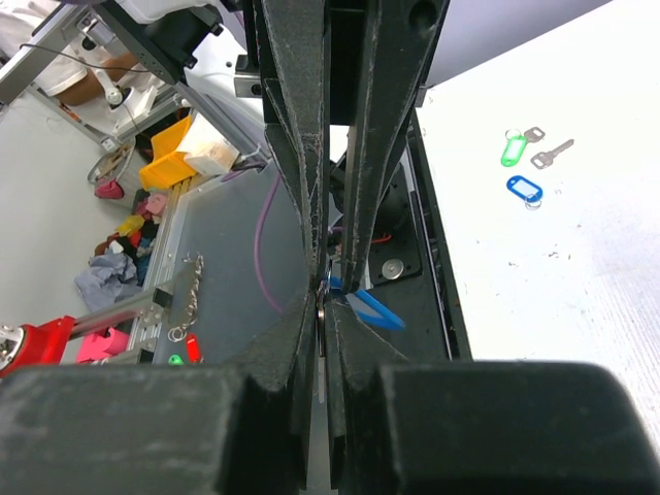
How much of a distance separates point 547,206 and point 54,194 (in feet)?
8.769

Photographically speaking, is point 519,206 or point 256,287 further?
point 256,287

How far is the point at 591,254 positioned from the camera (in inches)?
16.48

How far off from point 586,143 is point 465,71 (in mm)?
297

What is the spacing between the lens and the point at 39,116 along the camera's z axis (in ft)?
8.072

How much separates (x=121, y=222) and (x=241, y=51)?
8.559 feet

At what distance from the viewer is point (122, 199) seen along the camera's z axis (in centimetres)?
264.3

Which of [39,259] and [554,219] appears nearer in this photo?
[554,219]

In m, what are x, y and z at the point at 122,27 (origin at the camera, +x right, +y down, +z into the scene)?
(-0.202, -0.215, 0.395)

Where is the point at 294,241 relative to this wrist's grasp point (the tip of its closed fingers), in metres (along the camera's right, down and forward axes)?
(-0.052, -0.026, 0.515)

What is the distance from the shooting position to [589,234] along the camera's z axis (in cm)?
42.9

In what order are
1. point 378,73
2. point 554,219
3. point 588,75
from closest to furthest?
point 378,73 → point 554,219 → point 588,75

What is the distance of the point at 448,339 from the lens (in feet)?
1.502

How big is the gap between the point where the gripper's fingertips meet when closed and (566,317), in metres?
0.354

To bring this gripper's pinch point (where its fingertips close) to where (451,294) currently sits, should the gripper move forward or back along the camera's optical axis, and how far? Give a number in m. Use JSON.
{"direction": "forward", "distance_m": 0.335}

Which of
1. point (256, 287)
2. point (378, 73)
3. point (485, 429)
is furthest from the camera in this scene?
point (256, 287)

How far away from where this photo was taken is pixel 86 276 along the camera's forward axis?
2282mm

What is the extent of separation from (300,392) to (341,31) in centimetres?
11.3

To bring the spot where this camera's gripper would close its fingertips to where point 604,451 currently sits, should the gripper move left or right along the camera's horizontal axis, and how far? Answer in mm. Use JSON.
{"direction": "right", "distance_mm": 23}

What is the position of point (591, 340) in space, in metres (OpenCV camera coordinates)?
(0.249, 0.090, 0.380)

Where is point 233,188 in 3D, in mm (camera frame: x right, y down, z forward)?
(-196, -120, 844)

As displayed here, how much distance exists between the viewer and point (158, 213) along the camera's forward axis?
98.62 inches

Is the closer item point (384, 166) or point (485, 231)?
point (384, 166)

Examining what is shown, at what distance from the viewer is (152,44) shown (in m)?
0.411

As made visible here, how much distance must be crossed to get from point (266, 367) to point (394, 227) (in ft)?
1.616

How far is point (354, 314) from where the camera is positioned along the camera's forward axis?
0.115 m

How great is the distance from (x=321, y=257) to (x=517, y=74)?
1.990 ft
